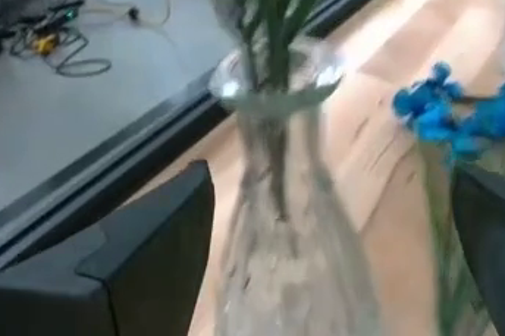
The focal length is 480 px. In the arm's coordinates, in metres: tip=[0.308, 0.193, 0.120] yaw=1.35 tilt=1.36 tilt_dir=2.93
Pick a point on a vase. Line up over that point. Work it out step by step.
Vase: pixel (286, 228)
Spot straight below the gripper: below the image
Gap right in the image ≈ -0.015 m
Gap up in the image ≈ 0.030 m
Image right, in the arm's axes = (cos(yaw), sin(yaw)) = (cos(1.35), sin(1.35)) = (0.219, 0.976)
Image up, in the arm's axes = (-sin(yaw), cos(yaw)) = (-0.976, 0.219)
Move = gap right × image right + gap up × image up = -0.015 × (0.219, 0.976) + 0.030 × (-0.976, 0.219) = (-0.033, -0.008) m
New position = tip + move = (0.308, 0.193) + (-0.033, -0.008) = (0.275, 0.185) m
Distance to move = √((-0.033)² + (-0.008)²) = 0.034 m
Lined up before the move (within 0.02 m)? 0.034 ≥ 0.02, so no
